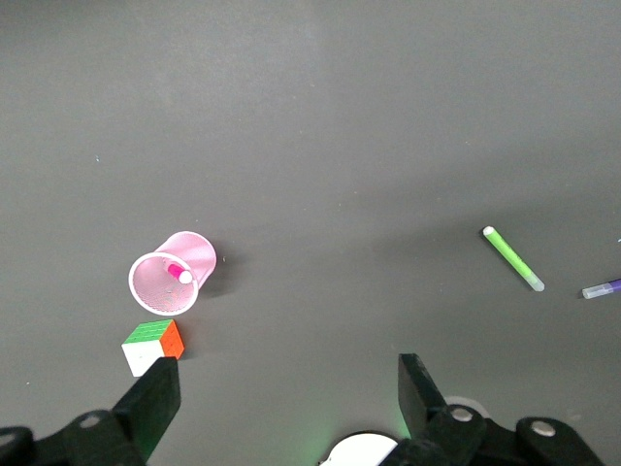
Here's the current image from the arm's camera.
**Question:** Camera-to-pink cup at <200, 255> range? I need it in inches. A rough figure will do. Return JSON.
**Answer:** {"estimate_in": 21}

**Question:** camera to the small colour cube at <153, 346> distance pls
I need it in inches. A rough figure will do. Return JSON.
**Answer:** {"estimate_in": 22}

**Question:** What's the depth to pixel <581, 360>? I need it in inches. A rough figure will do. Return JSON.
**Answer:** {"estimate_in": 24}

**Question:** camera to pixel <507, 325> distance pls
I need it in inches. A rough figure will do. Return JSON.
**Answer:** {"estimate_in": 23}

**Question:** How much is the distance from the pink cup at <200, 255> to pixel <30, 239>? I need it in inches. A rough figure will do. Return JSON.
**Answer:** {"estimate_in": 11}

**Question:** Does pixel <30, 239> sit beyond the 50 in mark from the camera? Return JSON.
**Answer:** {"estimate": false}

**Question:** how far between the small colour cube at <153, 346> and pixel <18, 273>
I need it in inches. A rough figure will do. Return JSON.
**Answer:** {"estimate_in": 10}

